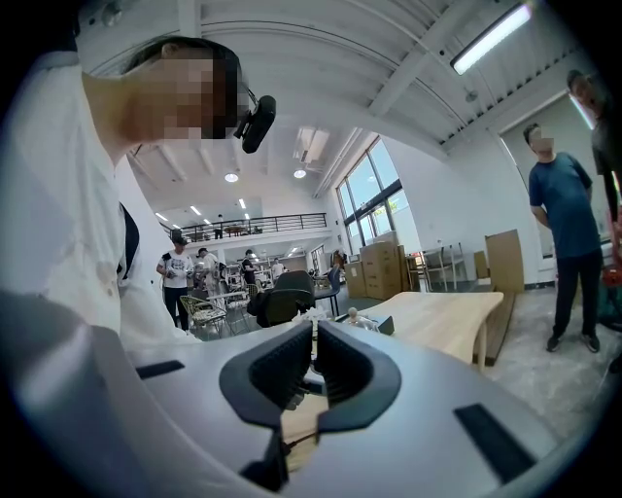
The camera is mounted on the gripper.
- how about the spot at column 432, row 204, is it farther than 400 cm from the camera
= No.
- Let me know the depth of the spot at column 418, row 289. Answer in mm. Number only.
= 2756
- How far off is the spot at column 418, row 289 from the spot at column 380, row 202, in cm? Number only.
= 299.4
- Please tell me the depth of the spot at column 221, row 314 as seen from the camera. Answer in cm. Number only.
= 142.5
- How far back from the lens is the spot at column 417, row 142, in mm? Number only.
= 1725
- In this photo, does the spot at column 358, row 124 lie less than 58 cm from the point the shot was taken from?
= No.
